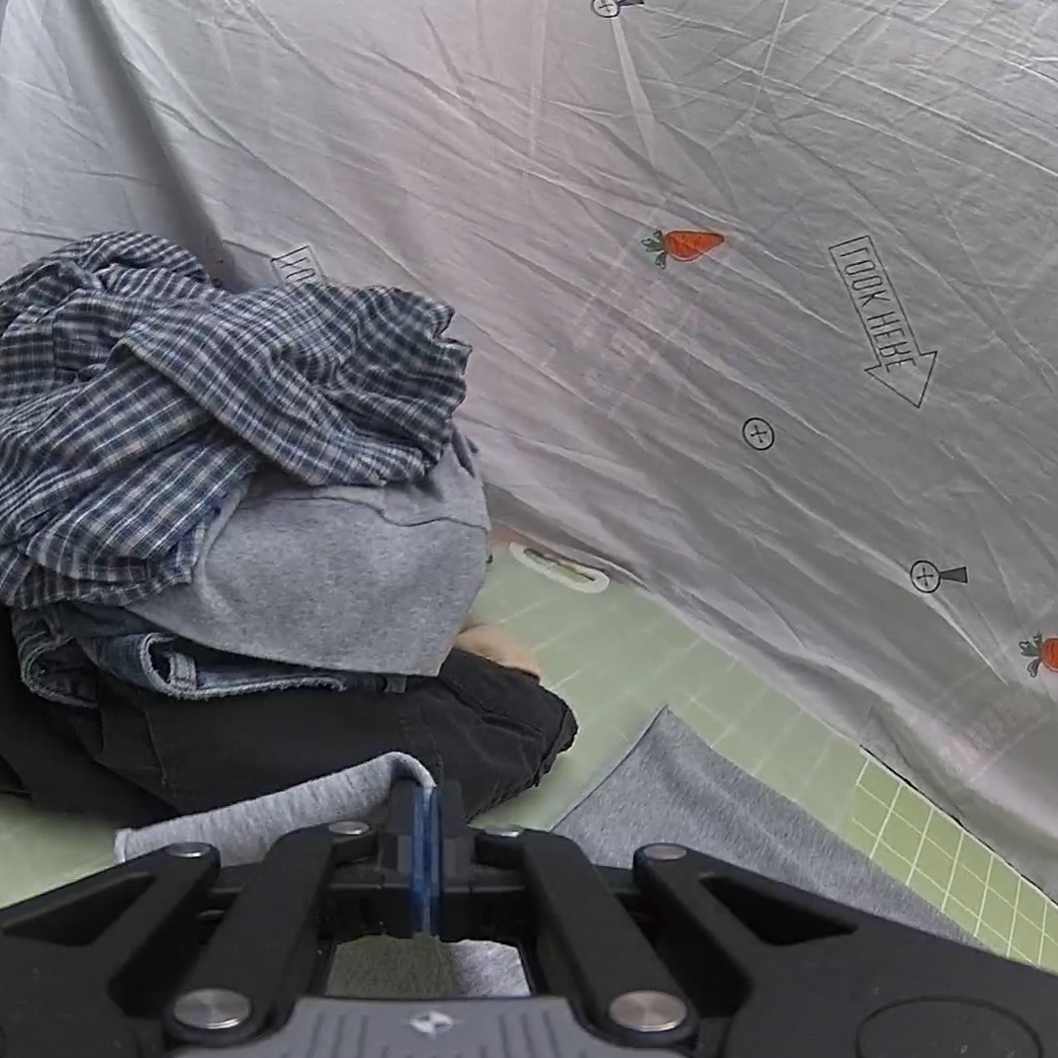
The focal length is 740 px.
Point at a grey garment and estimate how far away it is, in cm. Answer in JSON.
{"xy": [317, 576], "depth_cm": 36.1}
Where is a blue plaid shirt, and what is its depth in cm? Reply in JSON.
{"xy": [146, 390], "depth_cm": 33.3}
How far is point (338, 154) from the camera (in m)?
0.578
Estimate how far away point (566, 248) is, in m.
0.626
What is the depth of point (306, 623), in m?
0.359
